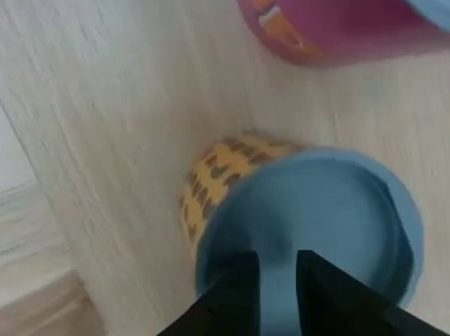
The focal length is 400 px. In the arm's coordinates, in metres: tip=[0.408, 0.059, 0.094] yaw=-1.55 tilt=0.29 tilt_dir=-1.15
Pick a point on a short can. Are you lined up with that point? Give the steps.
Short can: pixel (335, 208)
Where the gripper would land: (270, 261)
Error right in the picture ~ 0.020 m
Error up in the picture ~ 0.015 m
Picture right, in the arm's axes = (cos(yaw), sin(yaw)) = (cos(-1.55), sin(-1.55)) = (0.021, -1.000)
Picture up, in the arm's axes = (-sin(yaw), cos(yaw)) = (1.000, 0.021)
Move = error right * picture right + error up * picture up = 0.020 * (0.021, -1.000) + 0.015 * (1.000, 0.021) = (0.015, -0.020) m
Goal = tip + move = (0.408, 0.059) + (0.015, -0.020) = (0.423, 0.039) m
Length of the move = sqrt(0.015**2 + (-0.020)**2) = 0.025 m
Lined up (within 0.02 m)? 0.025 >= 0.02, so no
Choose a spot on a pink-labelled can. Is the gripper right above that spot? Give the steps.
Pink-labelled can: pixel (360, 19)
Where the gripper would land: (270, 261)
Error right in the picture ~ 0.013 m
Error up in the picture ~ 0.062 m
Picture right, in the arm's axes = (cos(yaw), sin(yaw)) = (cos(-1.55), sin(-1.55)) = (0.021, -1.000)
Picture up, in the arm's axes = (-sin(yaw), cos(yaw)) = (1.000, 0.021)
Move = error right * picture right + error up * picture up = 0.013 * (0.021, -1.000) + 0.062 * (1.000, 0.021) = (0.062, -0.012) m
Goal = tip + move = (0.408, 0.059) + (0.062, -0.012) = (0.470, 0.047) m
Length of the move = sqrt(0.062**2 + (-0.012)**2) = 0.063 m
Lined up (within 0.02 m)? 0.063 >= 0.02, so no
